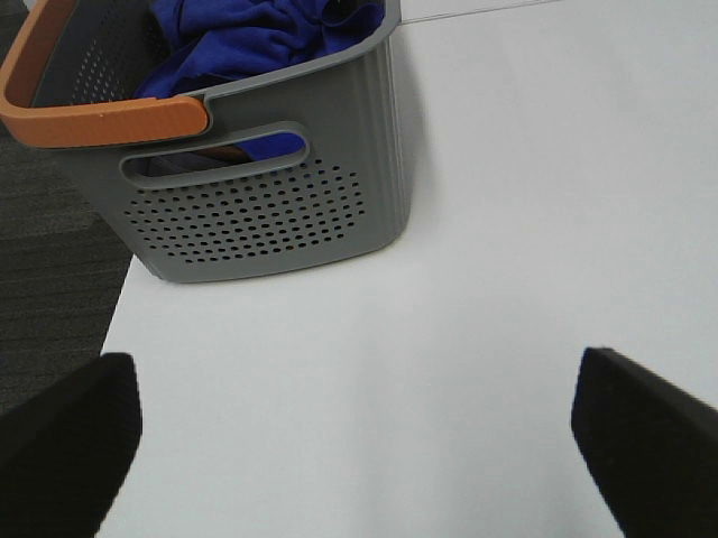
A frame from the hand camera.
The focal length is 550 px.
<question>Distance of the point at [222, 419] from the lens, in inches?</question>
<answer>15.4 inches</answer>
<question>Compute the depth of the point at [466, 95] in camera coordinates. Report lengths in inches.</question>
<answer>22.6 inches</answer>
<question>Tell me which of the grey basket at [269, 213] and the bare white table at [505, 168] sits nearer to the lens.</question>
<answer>The grey basket</answer>
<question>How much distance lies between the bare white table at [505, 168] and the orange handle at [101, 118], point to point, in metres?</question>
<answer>0.334 metres</answer>
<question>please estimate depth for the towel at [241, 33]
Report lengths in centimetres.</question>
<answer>54.1 centimetres</answer>
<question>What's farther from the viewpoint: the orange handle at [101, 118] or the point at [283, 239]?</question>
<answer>The point at [283, 239]</answer>
